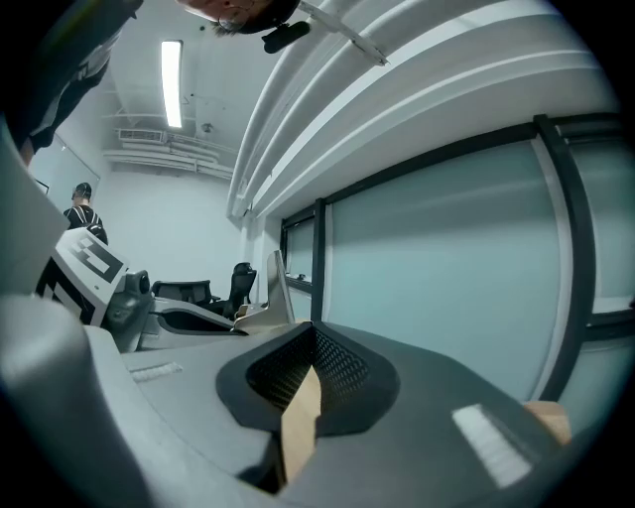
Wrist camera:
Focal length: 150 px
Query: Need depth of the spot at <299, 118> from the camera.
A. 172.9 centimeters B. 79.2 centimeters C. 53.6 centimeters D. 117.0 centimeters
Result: B.
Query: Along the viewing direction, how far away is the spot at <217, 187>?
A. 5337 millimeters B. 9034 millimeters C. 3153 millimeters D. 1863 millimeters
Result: C.
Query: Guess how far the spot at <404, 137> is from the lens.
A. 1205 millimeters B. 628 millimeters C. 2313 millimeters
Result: B.
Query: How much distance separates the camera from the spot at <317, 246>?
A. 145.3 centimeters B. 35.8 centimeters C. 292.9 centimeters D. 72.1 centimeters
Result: A.
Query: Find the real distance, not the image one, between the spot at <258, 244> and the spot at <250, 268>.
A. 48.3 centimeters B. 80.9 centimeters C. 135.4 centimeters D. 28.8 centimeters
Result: A.
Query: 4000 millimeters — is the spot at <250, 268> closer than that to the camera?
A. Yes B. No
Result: A.
